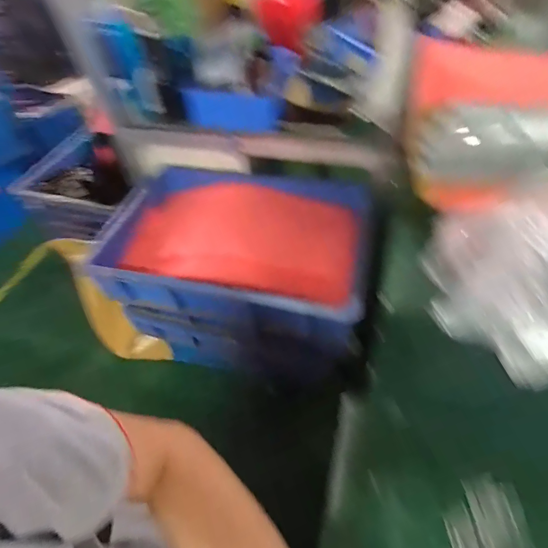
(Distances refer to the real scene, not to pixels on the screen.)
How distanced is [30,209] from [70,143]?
0.287m

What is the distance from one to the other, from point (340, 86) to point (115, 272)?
27.49 inches

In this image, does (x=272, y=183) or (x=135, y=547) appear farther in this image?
(x=272, y=183)

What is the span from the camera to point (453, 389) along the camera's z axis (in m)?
0.516

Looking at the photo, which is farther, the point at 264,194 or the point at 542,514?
the point at 264,194

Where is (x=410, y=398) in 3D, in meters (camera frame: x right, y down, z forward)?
(0.202, 0.185, 0.528)

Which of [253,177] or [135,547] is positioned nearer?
[135,547]

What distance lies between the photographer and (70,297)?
1705 millimetres

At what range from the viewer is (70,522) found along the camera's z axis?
0.228 metres

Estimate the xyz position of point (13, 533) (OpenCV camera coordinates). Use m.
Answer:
(-0.139, 0.139, 0.190)

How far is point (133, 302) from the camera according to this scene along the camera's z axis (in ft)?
2.801

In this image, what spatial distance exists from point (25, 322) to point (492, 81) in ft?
6.367

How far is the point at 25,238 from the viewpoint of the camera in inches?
63.92

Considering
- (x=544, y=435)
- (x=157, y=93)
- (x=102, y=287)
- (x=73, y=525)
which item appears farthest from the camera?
(x=157, y=93)

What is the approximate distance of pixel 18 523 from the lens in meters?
0.191

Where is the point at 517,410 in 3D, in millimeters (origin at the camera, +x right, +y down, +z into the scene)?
(322, 180, 471)

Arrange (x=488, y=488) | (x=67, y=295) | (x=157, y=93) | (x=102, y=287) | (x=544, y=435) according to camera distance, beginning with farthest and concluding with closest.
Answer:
(x=67, y=295) → (x=157, y=93) → (x=102, y=287) → (x=544, y=435) → (x=488, y=488)

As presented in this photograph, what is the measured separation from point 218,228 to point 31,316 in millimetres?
1164

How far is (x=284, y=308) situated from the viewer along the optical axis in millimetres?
698

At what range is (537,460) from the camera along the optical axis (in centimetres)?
43.0

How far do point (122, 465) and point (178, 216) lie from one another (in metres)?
0.809

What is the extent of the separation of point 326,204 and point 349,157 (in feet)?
0.742

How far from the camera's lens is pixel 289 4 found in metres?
1.350
